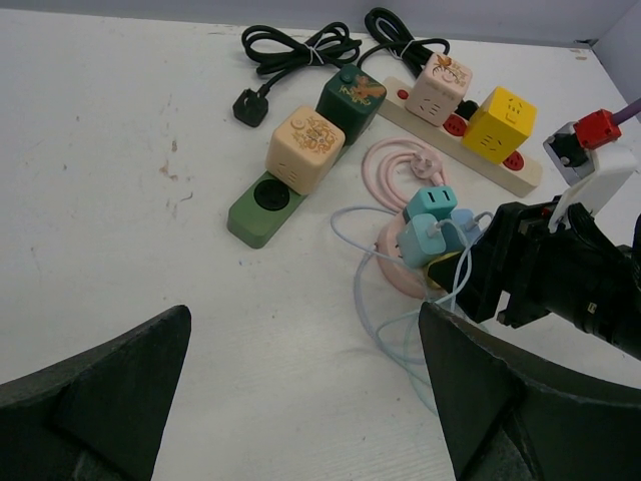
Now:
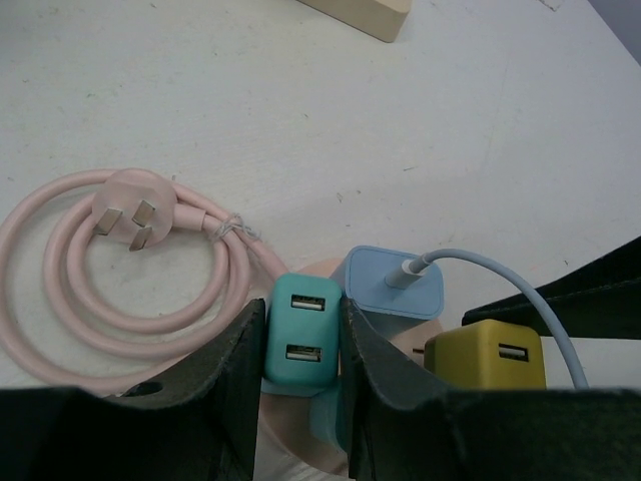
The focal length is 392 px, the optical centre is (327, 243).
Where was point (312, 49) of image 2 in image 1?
[478, 200]
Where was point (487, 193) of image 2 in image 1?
hidden
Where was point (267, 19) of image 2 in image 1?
[454, 180]
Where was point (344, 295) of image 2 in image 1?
moved
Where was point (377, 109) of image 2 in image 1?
hidden
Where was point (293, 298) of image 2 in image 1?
moved
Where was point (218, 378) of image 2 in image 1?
on the gripper
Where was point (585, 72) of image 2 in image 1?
out of view
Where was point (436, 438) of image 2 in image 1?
on the gripper
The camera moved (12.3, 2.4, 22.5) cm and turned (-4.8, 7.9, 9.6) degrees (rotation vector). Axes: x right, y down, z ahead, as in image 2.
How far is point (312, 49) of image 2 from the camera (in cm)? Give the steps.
Match in image 1: (478, 200)
Lens distortion: small
Corrected for the turn = (478, 200) rotated by (4.8, -7.9, -9.6) degrees = (409, 149)
Parallax in y = 149 - 49 = 100 px
Pixels from centre = 149 - 243 = -94 px
Depth = (focal length * move down - pixels from centre * move ahead) / parallax = (392 * 2.4 - (-94) * 22.5) / 100 = (940.8 - (-2115)) / 100 = 3055.8 / 100 = 30.6 cm
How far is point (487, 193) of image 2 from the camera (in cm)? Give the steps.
Match in image 1: hidden, so can't triangulate
Estimated depth ≈ 29.9 cm
